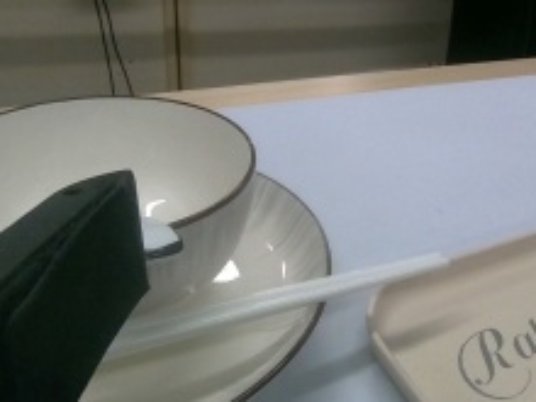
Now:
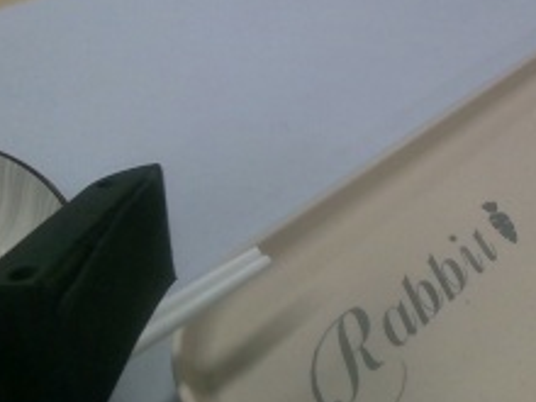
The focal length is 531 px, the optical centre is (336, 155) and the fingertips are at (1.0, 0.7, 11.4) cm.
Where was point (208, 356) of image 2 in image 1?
[386, 329]
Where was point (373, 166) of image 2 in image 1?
[512, 241]
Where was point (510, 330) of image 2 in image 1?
out of view
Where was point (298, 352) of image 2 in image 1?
[449, 344]
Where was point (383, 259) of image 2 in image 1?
[515, 304]
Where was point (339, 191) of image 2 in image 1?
[485, 251]
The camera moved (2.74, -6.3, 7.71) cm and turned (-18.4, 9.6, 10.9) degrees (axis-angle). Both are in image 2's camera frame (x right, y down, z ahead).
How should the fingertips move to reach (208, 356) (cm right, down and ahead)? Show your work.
Same point in image 1: (386, 329)
Lens distortion: small
Corrected for the turn = (386, 329) rotated by (18.4, -9.6, -10.9) degrees = (311, 149)
Disparity in y = 149 - 356 = -207 px
Pixels from centre = 149 - 155 = -6 px
Depth = (focal length * move down - pixels from centre * move ahead) / disparity = (531 * (-6.3) - (-6) * 7.71) / (-207) = (-3345.3 - (-46.26)) / (-207) = -3299.04 / (-207) = 15.9 cm
Right of the camera = (x - centre x) * depth / focal length = (208 - 336) * 15.9 / 531 = -3.8 cm
Down from the camera = (y - centre y) * depth / focal length = (356 - 155) * 15.9 / 531 = 6.0 cm
Offset = (right, down, depth) - fingertips = (-3.8, 6.0, 15.9) - (1.0, 0.7, 11.4) = (-4.8, 5.3, 4.5) cm
Between the fingers? no
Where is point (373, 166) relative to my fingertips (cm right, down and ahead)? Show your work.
Same point in image 1: (512, 241)
Lens distortion: small
Corrected for the turn = (512, 241) rotated by (18.4, -9.6, -10.9) degrees = (415, 44)
Disparity in y = 44 - 166 = -122 px
Pixels from centre = 44 - 155 = -111 px
Depth = (focal length * move down - pixels from centre * move ahead) / disparity = (531 * (-6.3) - (-111) * 7.71) / (-122) = (-3345.3 - (-855.81)) / (-122) = -2489.49 / (-122) = 20.4 cm
Right of the camera = (x - centre x) * depth / focal length = (373 - 336) * 20.4 / 531 = 1.4 cm
Down from the camera = (y - centre y) * depth / focal length = (166 - 155) * 20.4 / 531 = 0.4 cm
Offset = (right, down, depth) - fingertips = (1.4, 0.4, 20.4) - (1.0, 0.7, 11.4) = (0.4, -0.3, 9.0) cm
Between the fingers? no
